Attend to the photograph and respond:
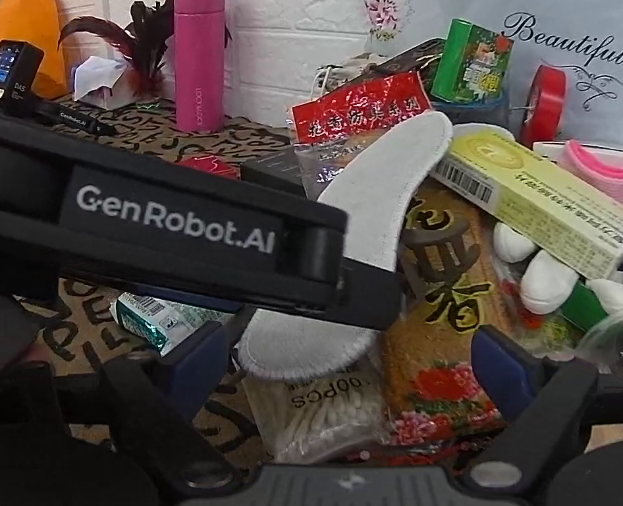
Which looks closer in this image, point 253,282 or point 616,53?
point 253,282

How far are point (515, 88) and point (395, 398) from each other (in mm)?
310

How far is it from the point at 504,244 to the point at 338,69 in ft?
0.877

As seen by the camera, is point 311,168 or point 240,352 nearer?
point 240,352

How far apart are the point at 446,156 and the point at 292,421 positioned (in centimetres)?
15.6

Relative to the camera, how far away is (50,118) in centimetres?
51.2

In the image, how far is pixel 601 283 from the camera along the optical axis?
0.193m

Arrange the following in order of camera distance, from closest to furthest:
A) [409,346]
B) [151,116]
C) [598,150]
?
[409,346]
[598,150]
[151,116]

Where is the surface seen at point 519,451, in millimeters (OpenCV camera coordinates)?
(30, 29, 63)

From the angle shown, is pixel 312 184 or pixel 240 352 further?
pixel 312 184

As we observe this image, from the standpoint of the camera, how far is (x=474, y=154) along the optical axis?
254mm

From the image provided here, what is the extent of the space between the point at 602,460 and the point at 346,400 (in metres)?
0.150

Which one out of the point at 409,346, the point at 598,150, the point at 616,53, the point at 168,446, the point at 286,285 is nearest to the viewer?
the point at 168,446

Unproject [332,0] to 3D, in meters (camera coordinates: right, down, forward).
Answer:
(0.019, -0.270, 0.478)

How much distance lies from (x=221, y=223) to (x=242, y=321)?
0.101 m

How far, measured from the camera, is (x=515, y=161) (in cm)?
25.8

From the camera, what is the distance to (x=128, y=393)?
0.266 feet

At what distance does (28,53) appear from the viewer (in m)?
0.460

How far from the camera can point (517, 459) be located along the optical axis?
0.200 ft

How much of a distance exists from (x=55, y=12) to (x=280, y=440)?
0.950 m

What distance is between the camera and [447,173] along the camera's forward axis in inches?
10.04

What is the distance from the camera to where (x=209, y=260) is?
3.31 inches

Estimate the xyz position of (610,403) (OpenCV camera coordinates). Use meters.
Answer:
(0.057, 0.031, 0.079)
